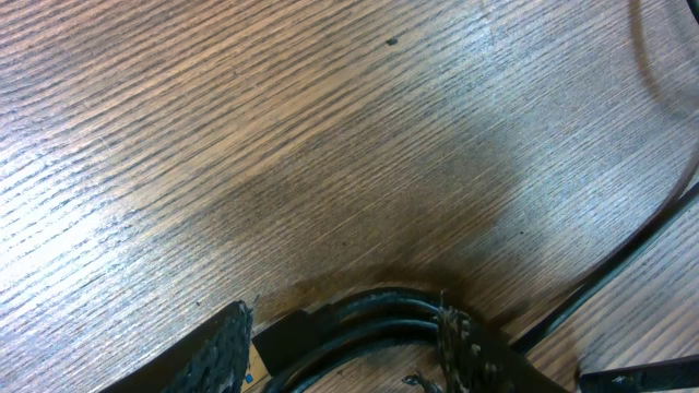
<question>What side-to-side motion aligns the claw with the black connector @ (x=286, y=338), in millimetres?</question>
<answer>22mm to the left</answer>
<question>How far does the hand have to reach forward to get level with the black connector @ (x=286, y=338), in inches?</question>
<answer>0.8in</answer>
